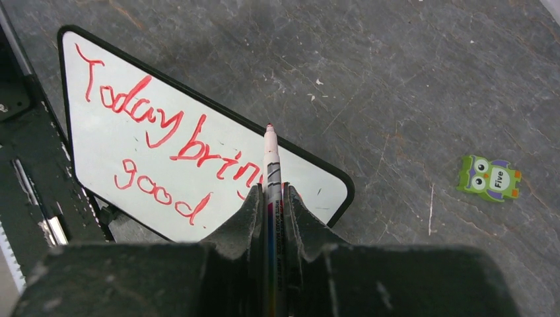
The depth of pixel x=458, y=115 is 0.397 m.
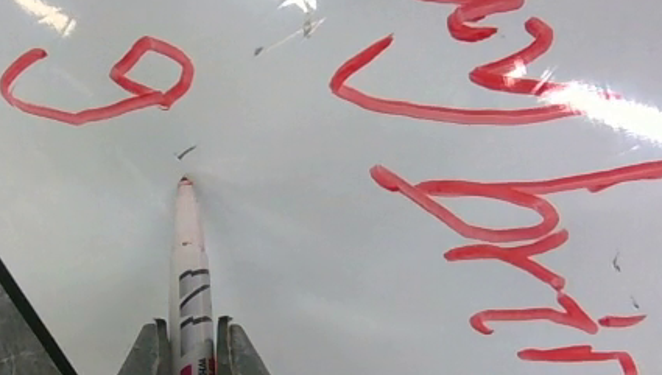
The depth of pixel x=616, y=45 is 0.167 m.
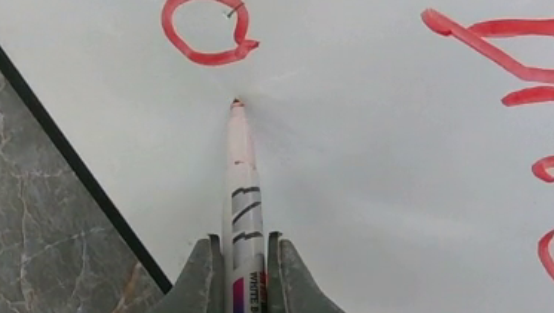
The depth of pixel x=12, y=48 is 0.208 m.
